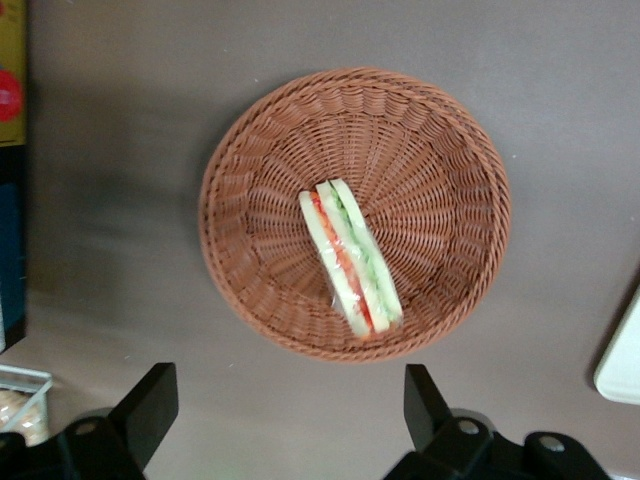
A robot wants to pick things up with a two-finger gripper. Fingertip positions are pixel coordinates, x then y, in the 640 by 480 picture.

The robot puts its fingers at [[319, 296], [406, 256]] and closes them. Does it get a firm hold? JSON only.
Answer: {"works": true}

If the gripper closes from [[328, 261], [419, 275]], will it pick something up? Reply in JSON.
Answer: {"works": false, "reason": "slips"}

